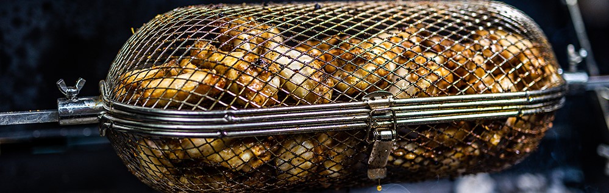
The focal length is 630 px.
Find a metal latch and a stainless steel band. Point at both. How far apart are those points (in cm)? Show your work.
Metal latch: at (380, 132), depth ≈ 41.6 cm
Stainless steel band: at (327, 115), depth ≈ 40.5 cm
Offset in the image plane ≈ 3.8 cm
Depth offset = 41.6 - 40.5 = 1.1 cm
Total distance = √(offset in the image plane² + depth offset²) = √(3.8² + 1.1²) = 4.0 cm
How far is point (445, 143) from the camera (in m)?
0.45
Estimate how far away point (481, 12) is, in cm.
49.2
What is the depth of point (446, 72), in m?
0.45
